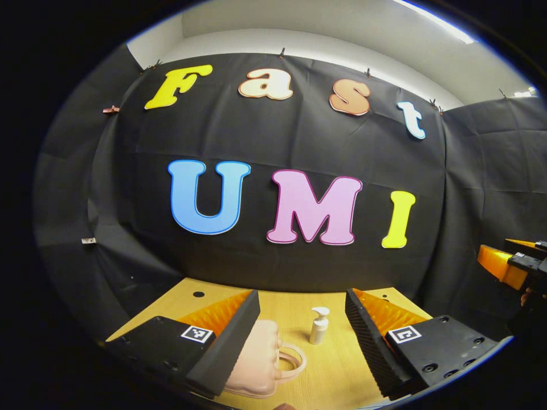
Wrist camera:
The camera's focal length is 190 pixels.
1. Which sits further from the lens, the spot at column 290, row 324 or the spot at column 419, row 269?
The spot at column 419, row 269.
2. Range to the spot at column 364, row 81?
748 mm.
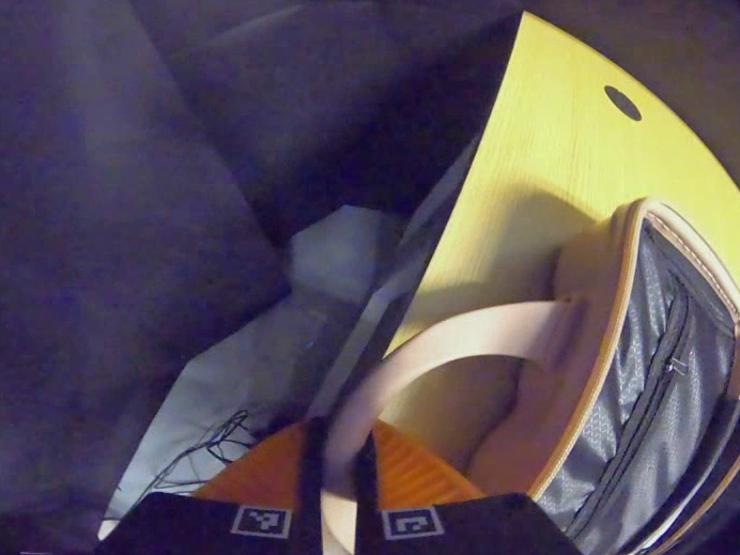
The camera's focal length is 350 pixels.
3. Which sits further from the lens, the spot at column 140, row 162 or the spot at column 450, row 281?
The spot at column 140, row 162.
4. Range to the spot at column 611, row 128?
251 mm.
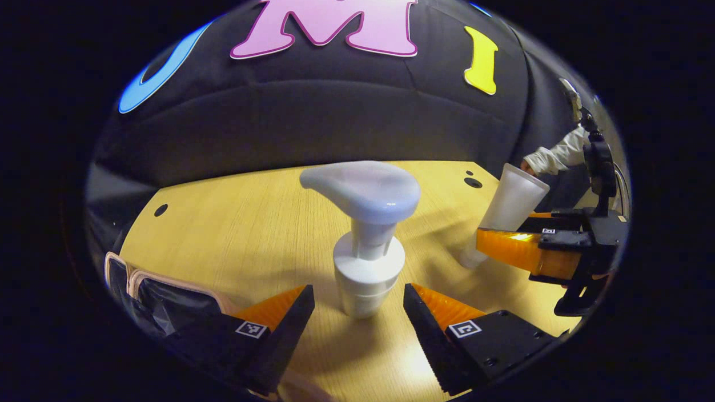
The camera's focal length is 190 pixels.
5. Which sits further from the lens, the spot at column 427, row 242 or the spot at column 286, row 277?
The spot at column 427, row 242.
6. Range to the spot at column 471, row 120?
400 mm.
